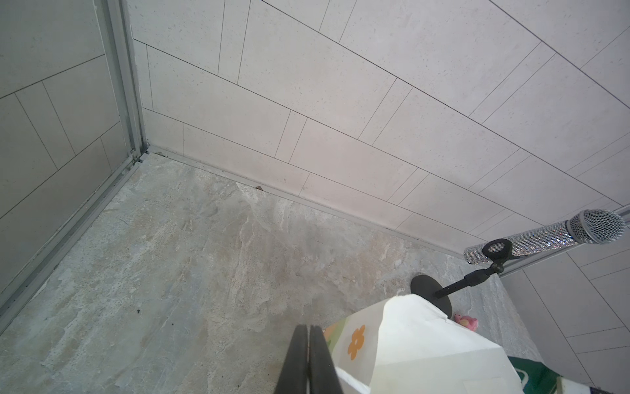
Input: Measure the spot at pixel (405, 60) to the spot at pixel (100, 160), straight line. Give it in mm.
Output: approx. 599 millimeters
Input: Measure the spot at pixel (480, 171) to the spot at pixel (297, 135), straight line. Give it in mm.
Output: approx. 452 millimeters
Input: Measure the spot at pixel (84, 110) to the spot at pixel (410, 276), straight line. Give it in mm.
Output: approx. 764 millimeters
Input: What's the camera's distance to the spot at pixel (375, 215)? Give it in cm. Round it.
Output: approx. 66 centimeters
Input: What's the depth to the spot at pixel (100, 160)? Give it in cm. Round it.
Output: approx. 43 centimeters
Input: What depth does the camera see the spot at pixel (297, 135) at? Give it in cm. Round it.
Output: approx. 49 centimeters
